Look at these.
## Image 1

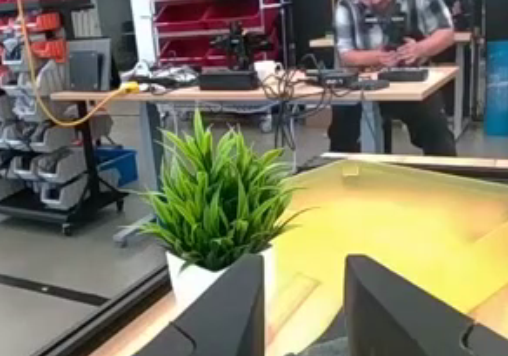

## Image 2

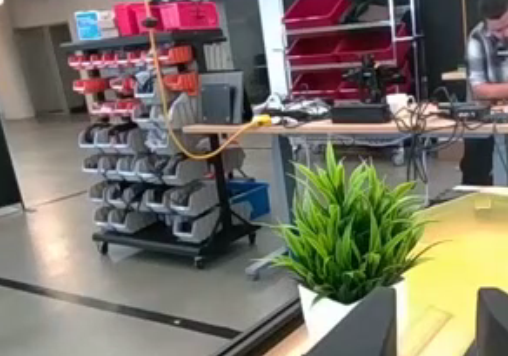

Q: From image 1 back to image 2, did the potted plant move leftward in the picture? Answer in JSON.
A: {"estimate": "no"}
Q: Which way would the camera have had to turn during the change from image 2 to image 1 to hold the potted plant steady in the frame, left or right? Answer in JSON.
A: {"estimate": "left"}
